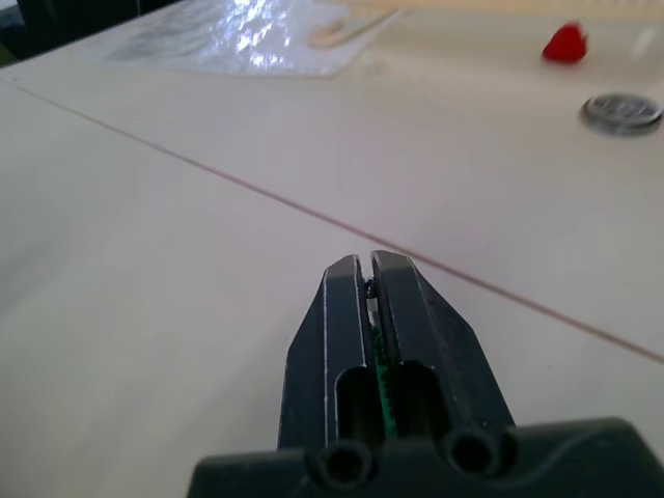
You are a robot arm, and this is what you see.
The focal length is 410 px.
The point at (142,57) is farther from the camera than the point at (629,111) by 181mm.
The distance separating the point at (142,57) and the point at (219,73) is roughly 118mm.
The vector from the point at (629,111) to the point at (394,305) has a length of 290mm.
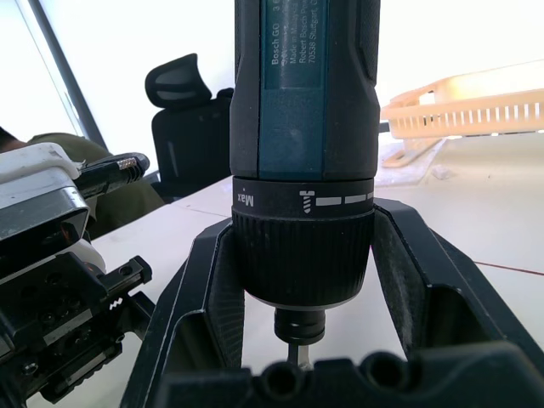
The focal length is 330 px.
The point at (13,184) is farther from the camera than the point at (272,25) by 31mm.
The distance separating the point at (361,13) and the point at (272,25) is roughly 20mm.
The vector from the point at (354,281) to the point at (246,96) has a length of 53mm.
